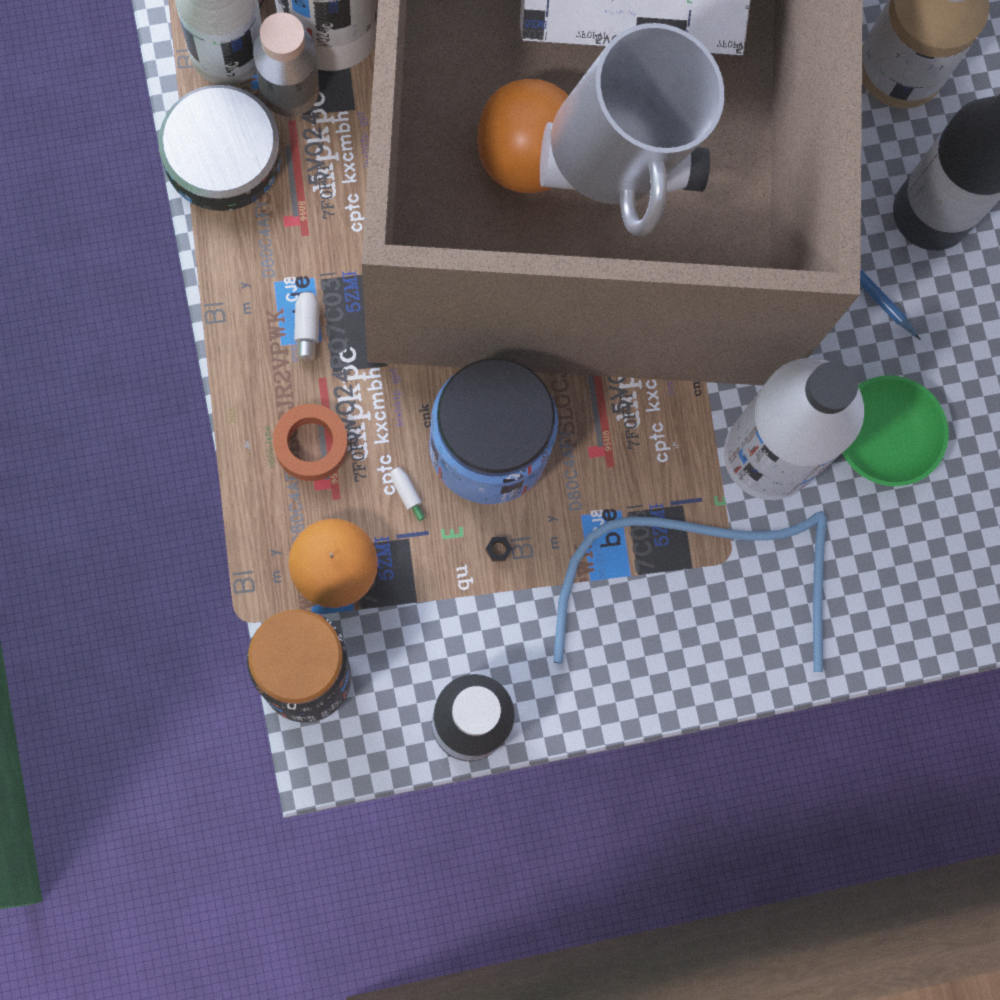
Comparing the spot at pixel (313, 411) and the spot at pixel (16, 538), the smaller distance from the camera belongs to the spot at pixel (313, 411).
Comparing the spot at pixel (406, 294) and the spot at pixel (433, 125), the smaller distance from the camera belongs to the spot at pixel (406, 294).
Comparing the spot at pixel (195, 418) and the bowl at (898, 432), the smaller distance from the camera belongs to the bowl at (898, 432).
